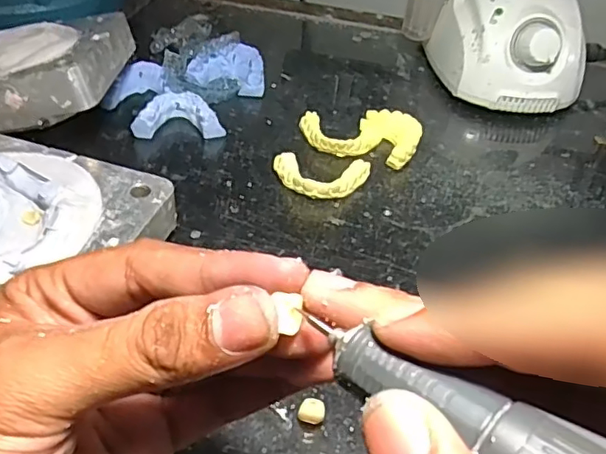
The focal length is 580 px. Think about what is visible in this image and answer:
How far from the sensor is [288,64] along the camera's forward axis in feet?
1.61

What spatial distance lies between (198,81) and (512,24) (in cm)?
23.8

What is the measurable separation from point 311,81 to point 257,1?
164 millimetres

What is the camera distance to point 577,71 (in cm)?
44.0

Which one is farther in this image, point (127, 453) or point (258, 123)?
point (258, 123)

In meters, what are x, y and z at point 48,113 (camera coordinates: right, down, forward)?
(-0.148, -0.066, 0.336)

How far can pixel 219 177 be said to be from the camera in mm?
371

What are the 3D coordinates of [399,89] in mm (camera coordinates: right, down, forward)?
(79, -112, 473)

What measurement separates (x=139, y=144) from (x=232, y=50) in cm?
12.4

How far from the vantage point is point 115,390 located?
0.14 metres

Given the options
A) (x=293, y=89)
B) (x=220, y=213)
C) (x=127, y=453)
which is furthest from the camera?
(x=293, y=89)

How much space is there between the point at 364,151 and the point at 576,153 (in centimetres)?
16.0

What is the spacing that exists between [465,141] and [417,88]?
0.255ft

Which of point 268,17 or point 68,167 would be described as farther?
point 268,17

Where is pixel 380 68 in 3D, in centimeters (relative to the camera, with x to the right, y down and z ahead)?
(6.7, -13.7, 49.7)

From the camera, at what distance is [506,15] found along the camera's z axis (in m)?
0.43

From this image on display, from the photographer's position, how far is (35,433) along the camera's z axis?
0.14 metres

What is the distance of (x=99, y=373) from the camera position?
0.14 meters

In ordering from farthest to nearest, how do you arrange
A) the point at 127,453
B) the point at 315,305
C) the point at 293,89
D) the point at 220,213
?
1. the point at 293,89
2. the point at 220,213
3. the point at 127,453
4. the point at 315,305

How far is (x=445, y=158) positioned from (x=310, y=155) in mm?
96

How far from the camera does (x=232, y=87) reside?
44.6 cm

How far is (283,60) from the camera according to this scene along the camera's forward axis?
494 mm

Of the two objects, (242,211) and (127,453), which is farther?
(242,211)
